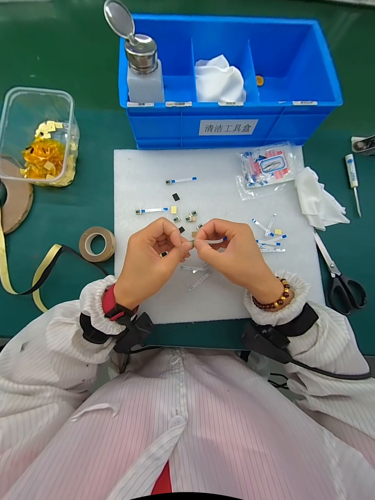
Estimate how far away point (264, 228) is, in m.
0.317
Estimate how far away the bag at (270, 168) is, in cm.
33.2
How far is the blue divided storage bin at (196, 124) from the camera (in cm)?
31.2
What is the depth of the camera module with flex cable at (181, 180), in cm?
32.5
